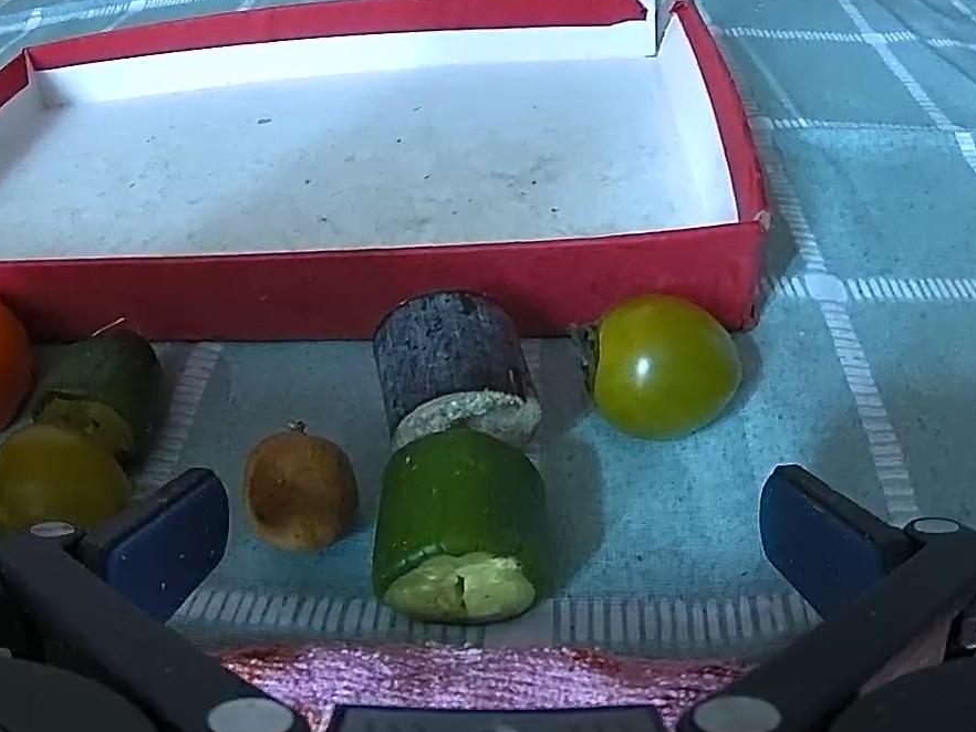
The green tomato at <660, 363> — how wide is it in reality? Best guess: 3.4cm.
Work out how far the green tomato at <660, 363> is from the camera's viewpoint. I'd say 17.6cm.
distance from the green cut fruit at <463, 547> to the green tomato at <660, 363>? Estimated: 6.1cm.
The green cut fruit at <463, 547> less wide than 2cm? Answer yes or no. No
